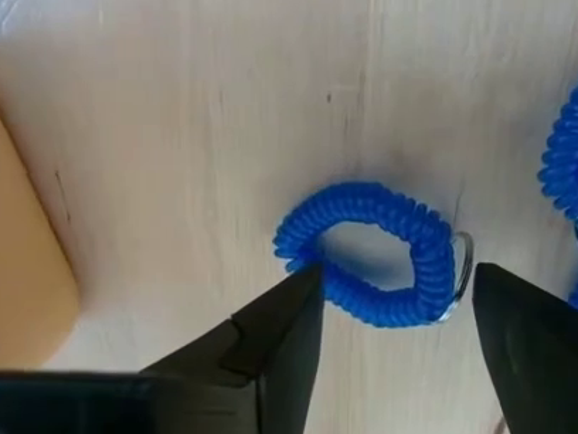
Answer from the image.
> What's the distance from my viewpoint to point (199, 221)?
0.156 m
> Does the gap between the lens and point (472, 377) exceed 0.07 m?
Yes
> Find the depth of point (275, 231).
0.146 m
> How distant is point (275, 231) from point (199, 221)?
0.028 m
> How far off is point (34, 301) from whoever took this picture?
0.164 m
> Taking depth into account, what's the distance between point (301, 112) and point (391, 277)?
0.053 m
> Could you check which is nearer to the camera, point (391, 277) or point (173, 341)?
Point (391, 277)
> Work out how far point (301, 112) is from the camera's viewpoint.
0.127 m
